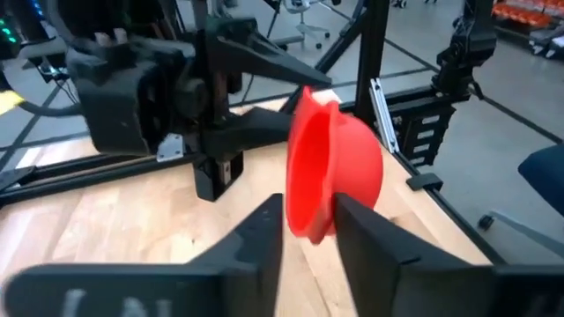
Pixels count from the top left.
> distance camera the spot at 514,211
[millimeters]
Approximately 1475 millimeters.
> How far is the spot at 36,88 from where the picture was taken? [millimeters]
2905 millimeters, roughly.
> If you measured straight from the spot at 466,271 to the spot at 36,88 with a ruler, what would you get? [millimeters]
About 3929 millimeters apart.
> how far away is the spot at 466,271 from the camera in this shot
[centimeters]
Somewhere near 4.0 centimeters.
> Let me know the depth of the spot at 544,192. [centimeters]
About 90.9 centimeters from the camera.
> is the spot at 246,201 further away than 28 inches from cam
No
